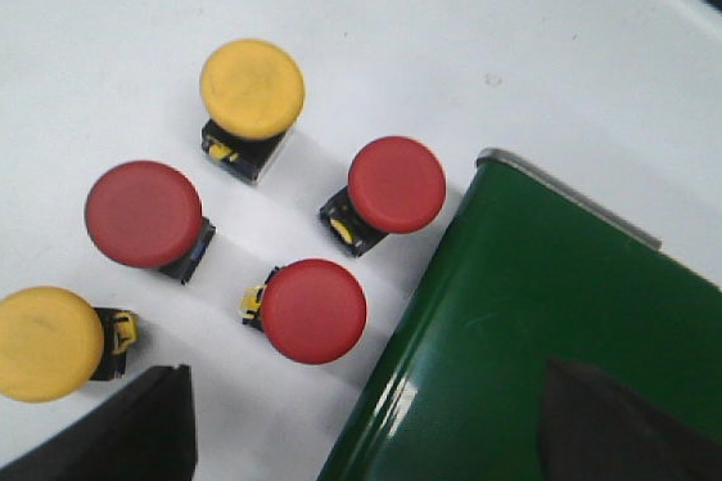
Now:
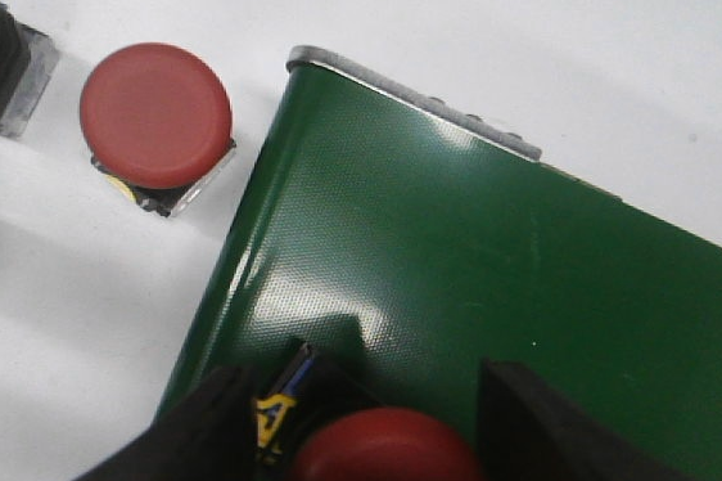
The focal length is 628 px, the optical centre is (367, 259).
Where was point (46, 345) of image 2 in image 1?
[251, 342]
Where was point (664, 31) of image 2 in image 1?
out of view
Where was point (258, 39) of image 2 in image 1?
[433, 136]
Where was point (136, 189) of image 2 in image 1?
[357, 231]
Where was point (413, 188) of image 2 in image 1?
[562, 258]
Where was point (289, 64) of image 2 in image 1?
[478, 160]
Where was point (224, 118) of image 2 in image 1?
[441, 192]
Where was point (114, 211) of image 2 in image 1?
[314, 249]
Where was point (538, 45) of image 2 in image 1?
[643, 166]
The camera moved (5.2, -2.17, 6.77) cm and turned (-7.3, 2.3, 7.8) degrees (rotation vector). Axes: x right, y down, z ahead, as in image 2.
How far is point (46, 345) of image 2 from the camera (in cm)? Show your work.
Match in image 1: (251, 342)
Lens distortion: small
Corrected for the turn = (251, 342) rotated by (7.3, -2.3, -7.8) degrees = (233, 279)
Shift in x = 233 - 46 = 187 px
Pixels from centre = 233 - 367 = -134 px
Depth = (focal length * move right - pixels from centre * move ahead) / shift = (628 * 5.2 - (-134) * 6.77) / 187 = (3265.6 - (-907.18)) / 187 = 4172.78 / 187 = 22.3 cm
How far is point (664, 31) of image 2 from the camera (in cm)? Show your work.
Match in image 1: out of view, so can't triangulate
Depth ≈ 29.0 cm
